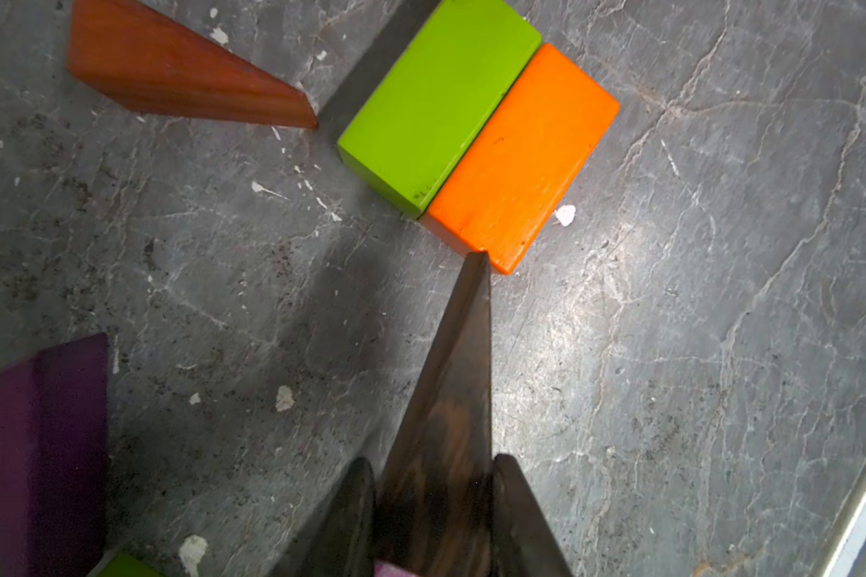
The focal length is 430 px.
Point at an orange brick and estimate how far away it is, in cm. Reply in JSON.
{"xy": [523, 153], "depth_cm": 12.1}
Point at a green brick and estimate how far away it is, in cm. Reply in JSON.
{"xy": [441, 85], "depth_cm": 11.9}
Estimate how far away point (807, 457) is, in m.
0.16
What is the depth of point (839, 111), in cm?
17.0
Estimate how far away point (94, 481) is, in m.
0.13
